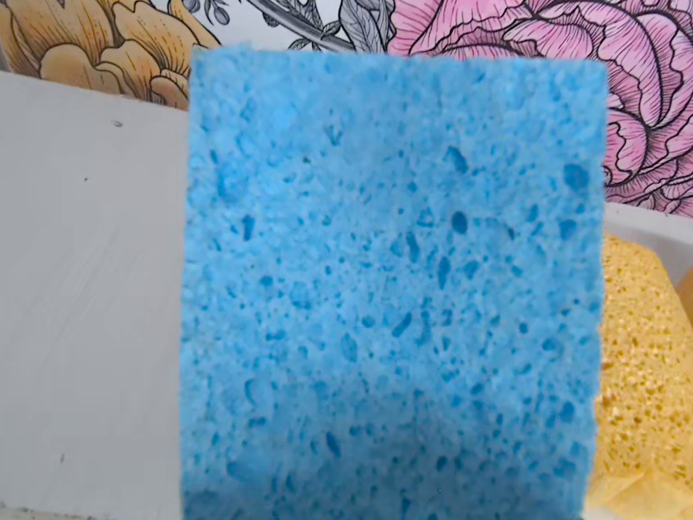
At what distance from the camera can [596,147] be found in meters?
0.084

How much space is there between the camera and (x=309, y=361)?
8.4 centimetres

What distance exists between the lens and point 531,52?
0.369 meters

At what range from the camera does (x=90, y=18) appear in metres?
0.413

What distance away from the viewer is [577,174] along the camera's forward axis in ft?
0.276

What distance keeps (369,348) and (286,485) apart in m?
0.025

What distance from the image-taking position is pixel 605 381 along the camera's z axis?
0.174 meters

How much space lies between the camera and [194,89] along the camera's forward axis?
87 mm

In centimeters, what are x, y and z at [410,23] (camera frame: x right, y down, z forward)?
(5.0, -16.9, 37.0)

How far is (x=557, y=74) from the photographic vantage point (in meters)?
0.086

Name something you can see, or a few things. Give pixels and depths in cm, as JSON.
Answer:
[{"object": "flat blue sponge", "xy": [391, 323], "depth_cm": 8.4}]

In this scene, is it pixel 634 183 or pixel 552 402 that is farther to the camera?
pixel 634 183

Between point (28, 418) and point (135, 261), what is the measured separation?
2.72 inches

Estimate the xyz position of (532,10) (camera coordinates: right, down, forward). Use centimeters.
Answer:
(13.7, -17.1, 34.9)

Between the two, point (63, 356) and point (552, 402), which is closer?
point (552, 402)

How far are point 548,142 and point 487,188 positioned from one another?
14 millimetres

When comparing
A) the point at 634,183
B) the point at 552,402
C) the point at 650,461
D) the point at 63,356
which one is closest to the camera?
the point at 552,402

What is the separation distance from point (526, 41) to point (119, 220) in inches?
12.10
